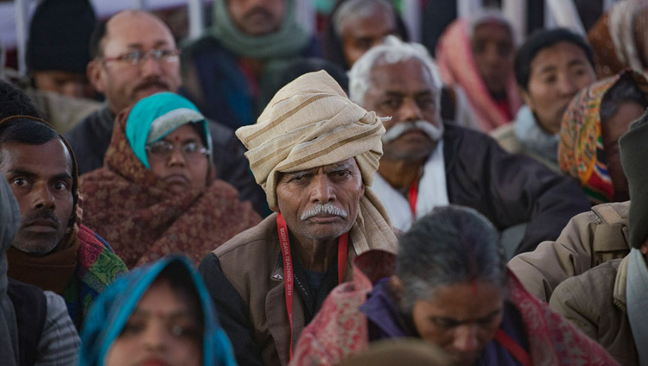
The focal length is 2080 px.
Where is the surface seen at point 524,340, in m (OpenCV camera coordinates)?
(0.65, 0.52, 6.82)

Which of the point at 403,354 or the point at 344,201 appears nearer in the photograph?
the point at 403,354

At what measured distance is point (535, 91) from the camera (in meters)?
13.9

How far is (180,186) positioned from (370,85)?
166 cm

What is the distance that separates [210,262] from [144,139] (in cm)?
236

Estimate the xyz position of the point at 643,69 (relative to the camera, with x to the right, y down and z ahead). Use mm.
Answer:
(2174, -774, 14195)

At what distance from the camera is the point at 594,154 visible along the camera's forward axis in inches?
433

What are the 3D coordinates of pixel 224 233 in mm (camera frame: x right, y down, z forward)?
(-524, 265, 10945)

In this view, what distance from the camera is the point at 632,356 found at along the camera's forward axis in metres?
7.63

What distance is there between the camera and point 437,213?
21.2ft

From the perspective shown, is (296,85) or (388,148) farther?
(388,148)

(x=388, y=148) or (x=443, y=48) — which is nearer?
(x=388, y=148)

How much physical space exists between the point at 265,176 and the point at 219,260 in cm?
50

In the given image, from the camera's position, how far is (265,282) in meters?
8.56

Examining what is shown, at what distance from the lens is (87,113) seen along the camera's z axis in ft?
46.8

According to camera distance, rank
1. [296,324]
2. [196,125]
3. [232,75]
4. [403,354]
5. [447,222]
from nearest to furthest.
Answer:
[403,354] → [447,222] → [296,324] → [196,125] → [232,75]

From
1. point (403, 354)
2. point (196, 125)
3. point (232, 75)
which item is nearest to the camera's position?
point (403, 354)

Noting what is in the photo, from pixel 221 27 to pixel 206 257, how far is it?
7.11 meters

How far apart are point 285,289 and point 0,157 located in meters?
1.27

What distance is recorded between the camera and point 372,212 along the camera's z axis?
9062 mm

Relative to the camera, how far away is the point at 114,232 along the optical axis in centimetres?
1059

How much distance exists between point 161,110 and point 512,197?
81.1 inches

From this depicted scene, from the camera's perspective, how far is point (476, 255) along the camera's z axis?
623cm
